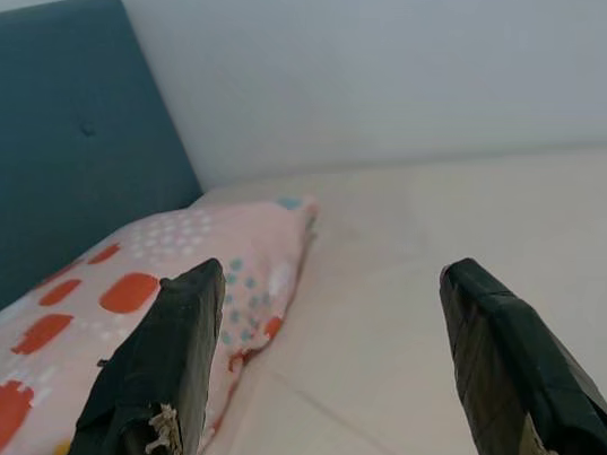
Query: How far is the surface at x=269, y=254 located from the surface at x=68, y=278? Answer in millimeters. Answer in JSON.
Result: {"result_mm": 244}
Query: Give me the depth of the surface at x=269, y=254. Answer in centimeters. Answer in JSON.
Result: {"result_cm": 57.8}
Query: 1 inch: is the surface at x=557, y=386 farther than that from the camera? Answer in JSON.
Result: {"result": true}
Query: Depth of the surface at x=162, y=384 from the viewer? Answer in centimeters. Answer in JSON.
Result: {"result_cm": 6.5}
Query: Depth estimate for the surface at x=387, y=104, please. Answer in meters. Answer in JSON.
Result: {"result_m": 0.820}
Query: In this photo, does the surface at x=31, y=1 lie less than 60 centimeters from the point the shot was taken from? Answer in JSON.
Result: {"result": false}
